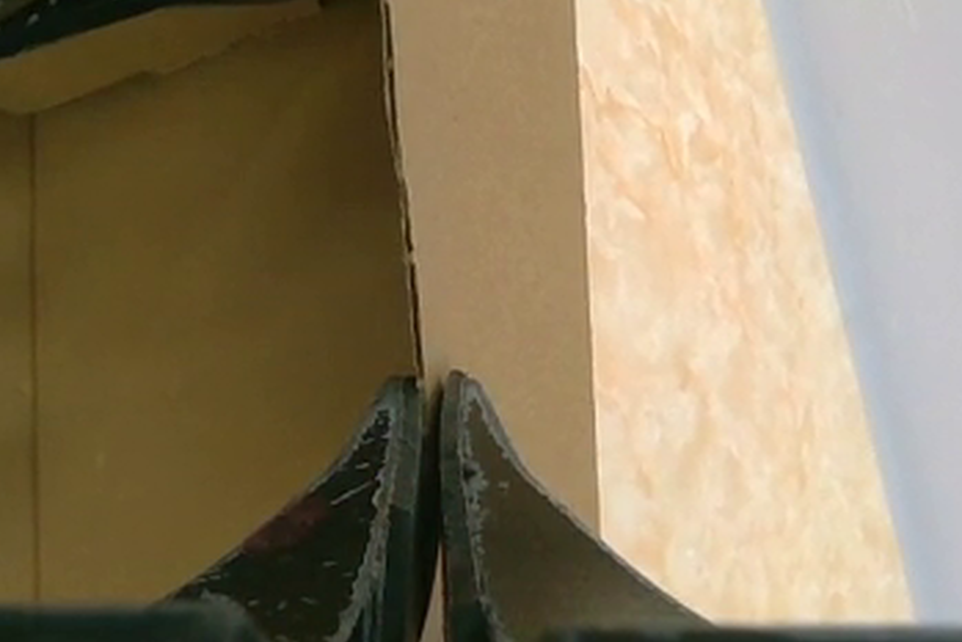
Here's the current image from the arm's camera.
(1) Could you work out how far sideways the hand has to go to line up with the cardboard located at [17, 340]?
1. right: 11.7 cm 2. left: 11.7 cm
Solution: 2
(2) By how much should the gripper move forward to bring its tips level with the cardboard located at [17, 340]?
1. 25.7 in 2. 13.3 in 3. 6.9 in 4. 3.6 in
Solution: 4
